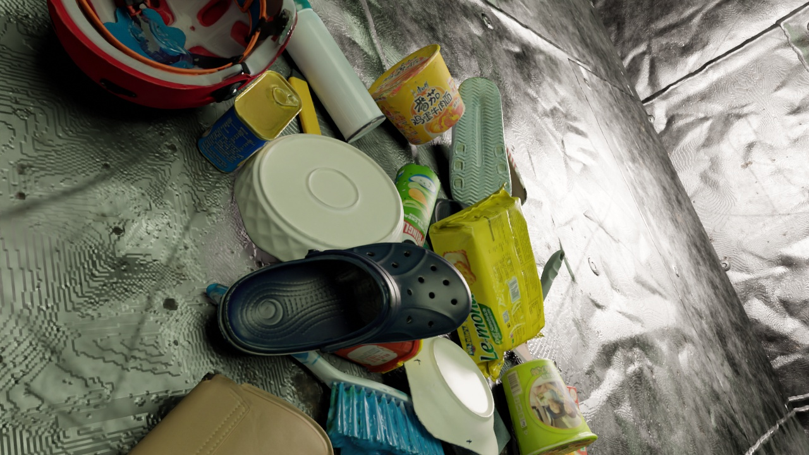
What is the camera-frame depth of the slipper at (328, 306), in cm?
55.5
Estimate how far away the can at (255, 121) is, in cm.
64.9
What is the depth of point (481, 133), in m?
0.964
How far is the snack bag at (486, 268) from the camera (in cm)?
81.9
